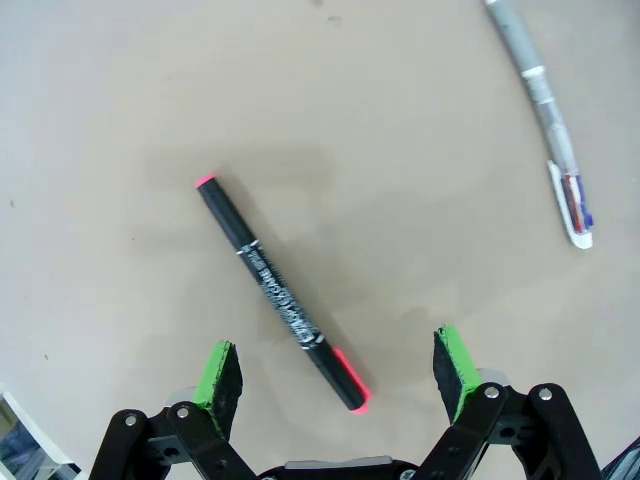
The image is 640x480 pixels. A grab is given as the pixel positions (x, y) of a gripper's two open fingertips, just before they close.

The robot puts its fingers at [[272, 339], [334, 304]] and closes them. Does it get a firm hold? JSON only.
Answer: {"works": true}

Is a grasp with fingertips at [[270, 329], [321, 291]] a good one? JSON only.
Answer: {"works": true}

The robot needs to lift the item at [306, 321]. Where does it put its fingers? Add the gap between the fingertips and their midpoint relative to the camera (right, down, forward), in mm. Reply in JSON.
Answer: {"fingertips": [[262, 323], [322, 288]], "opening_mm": 32, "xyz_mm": [-12, 27, 160]}

